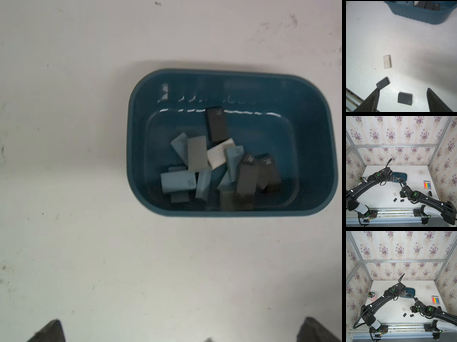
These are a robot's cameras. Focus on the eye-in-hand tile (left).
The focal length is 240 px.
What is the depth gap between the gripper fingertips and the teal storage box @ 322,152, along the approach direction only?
9.0 in

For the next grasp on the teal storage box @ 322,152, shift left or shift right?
right

